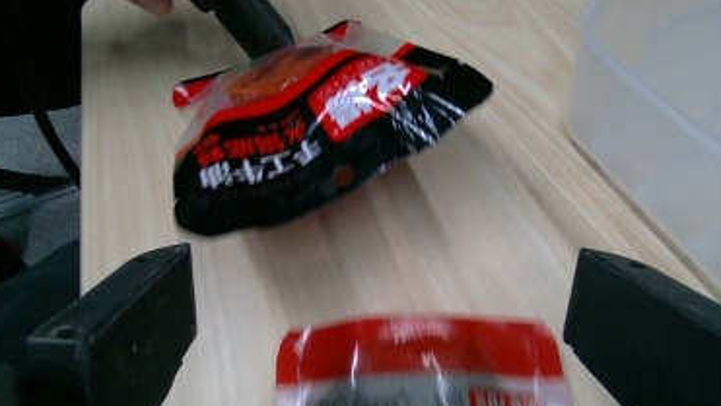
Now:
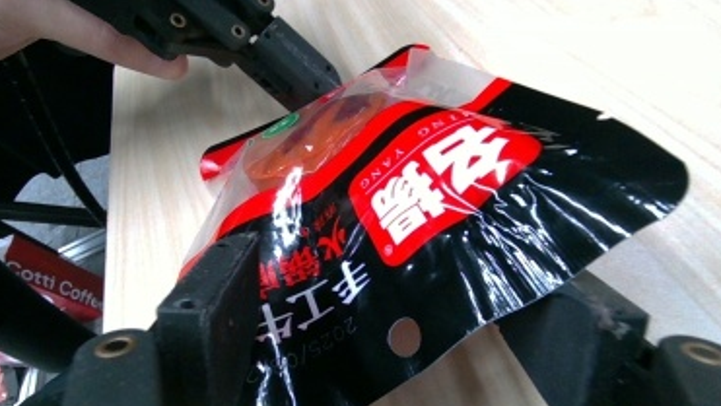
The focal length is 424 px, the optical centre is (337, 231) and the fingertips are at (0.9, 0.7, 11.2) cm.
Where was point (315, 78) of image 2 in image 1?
[275, 33]
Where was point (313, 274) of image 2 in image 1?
[280, 148]
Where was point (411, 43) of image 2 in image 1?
[348, 19]
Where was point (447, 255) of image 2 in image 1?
[374, 132]
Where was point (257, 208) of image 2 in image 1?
[236, 112]
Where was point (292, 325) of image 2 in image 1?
[263, 173]
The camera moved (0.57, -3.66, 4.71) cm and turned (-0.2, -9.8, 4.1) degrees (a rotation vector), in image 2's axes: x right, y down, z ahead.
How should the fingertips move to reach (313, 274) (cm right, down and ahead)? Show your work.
Same point in image 1: (280, 148)
Lens distortion: small
Corrected for the turn = (280, 148) rotated by (0.2, 9.8, -4.1) degrees = (347, 149)
Shift in y = 149 - 274 = -125 px
Pixels from centre = 149 - 231 = -82 px
Depth = (focal length * move down - pixels from centre * move ahead) / shift = (424 * (-3.66) - (-82) * 4.71) / (-125) = (-1551.84 - (-386.22)) / (-125) = -1165.62 / (-125) = 9.3 cm
Right of the camera = (x - centre x) * depth / focal length = (313 - 337) * 9.3 / 424 = -0.5 cm
Down from the camera = (y - centre y) * depth / focal length = (274 - 231) * 9.3 / 424 = 0.9 cm
Offset = (right, down, depth) - fingertips = (-0.5, 0.9, 9.3) - (0.9, 0.7, 11.2) = (-1.4, 0.2, -1.9) cm
If I closed now, would that point be between the fingertips? yes
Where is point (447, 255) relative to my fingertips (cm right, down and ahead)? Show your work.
Same point in image 1: (374, 132)
Lens distortion: small
Corrected for the turn = (374, 132) rotated by (0.2, 9.8, -4.1) degrees = (441, 122)
Shift in y = 122 - 255 = -133 px
Pixels from centre = 122 - 231 = -109 px
Depth = (focal length * move down - pixels from centre * move ahead) / shift = (424 * (-3.66) - (-109) * 4.71) / (-133) = (-1551.84 - (-513.39)) / (-133) = -1038.45 / (-133) = 7.8 cm
Right of the camera = (x - centre x) * depth / focal length = (447 - 337) * 7.8 / 424 = 2.0 cm
Down from the camera = (y - centre y) * depth / focal length = (255 - 231) * 7.8 / 424 = 0.4 cm
Offset = (right, down, depth) - fingertips = (2.0, 0.4, 7.8) - (0.9, 0.7, 11.2) = (1.1, -0.3, -3.4) cm
If I closed now, would that point be between the fingertips? maybe
